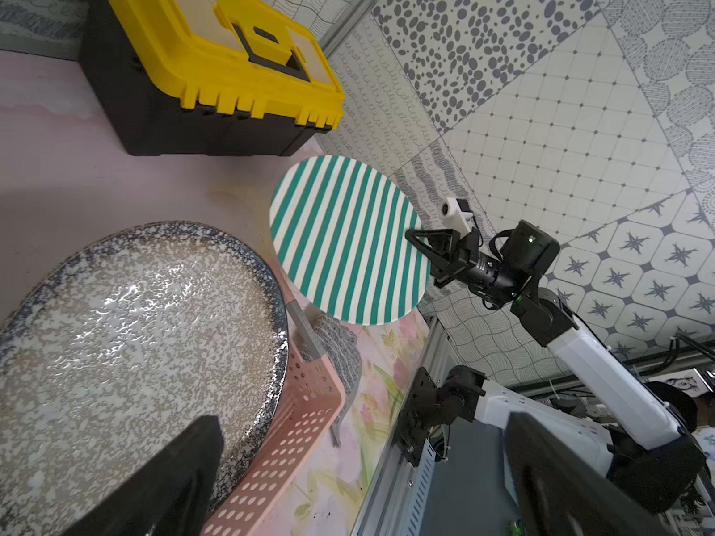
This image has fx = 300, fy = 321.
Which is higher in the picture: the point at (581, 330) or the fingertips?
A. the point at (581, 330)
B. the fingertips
A. the point at (581, 330)
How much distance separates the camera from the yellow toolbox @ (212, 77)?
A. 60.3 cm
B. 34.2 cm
B. 34.2 cm
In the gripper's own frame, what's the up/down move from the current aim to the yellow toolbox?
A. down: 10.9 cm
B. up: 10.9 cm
B. up: 10.9 cm
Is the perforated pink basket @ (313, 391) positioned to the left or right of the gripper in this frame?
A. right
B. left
B. left
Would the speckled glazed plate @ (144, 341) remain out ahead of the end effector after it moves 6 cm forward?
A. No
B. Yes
B. Yes
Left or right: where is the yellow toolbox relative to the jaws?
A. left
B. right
A. left
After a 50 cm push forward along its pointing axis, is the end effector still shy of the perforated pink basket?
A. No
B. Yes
A. No
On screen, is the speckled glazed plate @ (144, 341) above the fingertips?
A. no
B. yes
B. yes
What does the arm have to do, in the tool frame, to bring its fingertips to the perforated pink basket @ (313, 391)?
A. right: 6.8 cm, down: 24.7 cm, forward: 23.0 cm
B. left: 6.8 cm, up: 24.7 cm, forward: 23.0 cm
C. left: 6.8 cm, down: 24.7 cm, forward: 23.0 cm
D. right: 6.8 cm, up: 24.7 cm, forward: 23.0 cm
C. left: 6.8 cm, down: 24.7 cm, forward: 23.0 cm
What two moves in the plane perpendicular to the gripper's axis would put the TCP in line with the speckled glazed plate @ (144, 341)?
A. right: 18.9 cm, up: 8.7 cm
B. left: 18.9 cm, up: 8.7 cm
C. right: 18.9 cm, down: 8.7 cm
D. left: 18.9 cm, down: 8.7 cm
D. left: 18.9 cm, down: 8.7 cm
